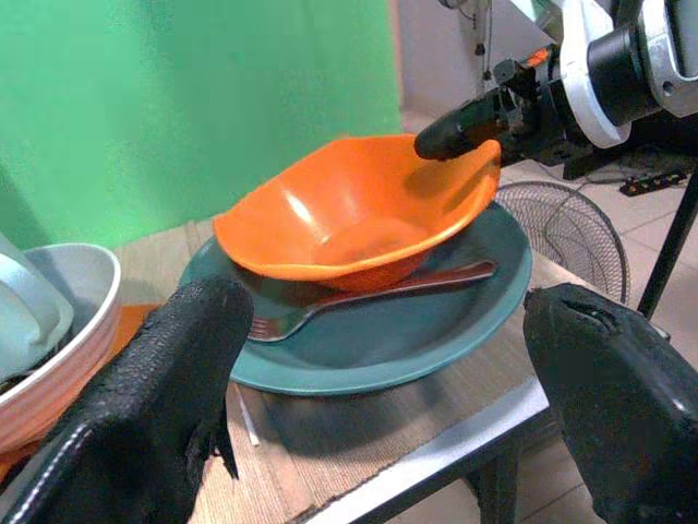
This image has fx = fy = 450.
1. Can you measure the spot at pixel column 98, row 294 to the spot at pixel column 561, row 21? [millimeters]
About 316 mm, straight-line.
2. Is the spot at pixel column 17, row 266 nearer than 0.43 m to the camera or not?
Yes.
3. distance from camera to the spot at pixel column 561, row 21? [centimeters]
Close to 23.0 cm.
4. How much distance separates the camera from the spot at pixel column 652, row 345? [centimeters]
That's 6.8 cm.
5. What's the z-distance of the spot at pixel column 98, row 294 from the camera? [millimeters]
Estimated at 288 mm.
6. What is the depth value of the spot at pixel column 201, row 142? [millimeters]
I'd estimate 427 mm.
